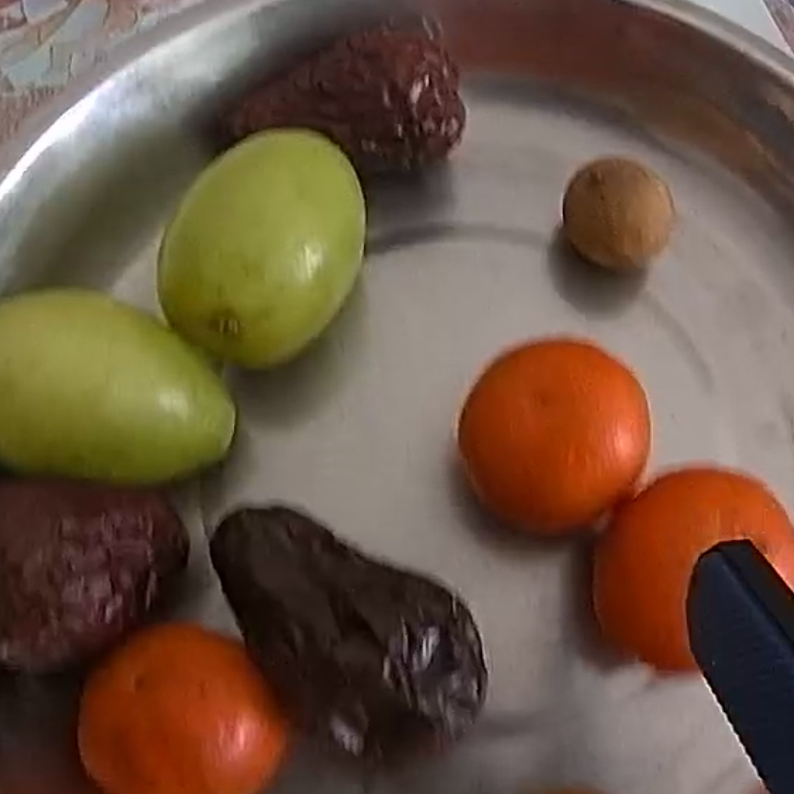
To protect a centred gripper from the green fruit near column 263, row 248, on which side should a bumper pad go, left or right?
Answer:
left
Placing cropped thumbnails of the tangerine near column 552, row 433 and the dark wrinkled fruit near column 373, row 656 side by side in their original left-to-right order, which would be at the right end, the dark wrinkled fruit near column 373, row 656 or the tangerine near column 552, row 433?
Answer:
the tangerine
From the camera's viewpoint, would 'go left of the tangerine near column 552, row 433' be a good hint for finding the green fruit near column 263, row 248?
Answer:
yes
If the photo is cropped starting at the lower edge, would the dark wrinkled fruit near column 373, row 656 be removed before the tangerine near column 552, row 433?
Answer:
yes
